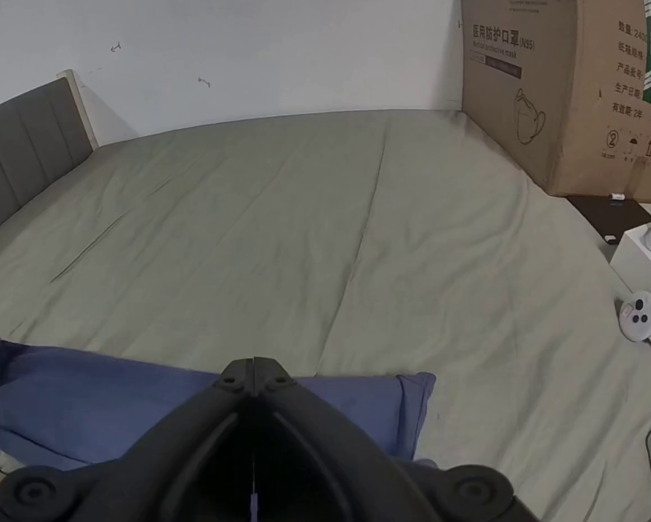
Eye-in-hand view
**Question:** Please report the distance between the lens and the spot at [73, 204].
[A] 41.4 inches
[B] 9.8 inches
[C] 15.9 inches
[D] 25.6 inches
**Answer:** D

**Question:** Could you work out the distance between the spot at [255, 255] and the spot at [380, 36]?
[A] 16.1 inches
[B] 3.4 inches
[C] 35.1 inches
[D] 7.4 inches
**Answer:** C

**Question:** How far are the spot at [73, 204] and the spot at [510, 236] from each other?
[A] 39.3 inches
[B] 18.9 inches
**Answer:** A

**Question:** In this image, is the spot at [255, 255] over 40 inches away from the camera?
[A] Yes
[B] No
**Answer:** B

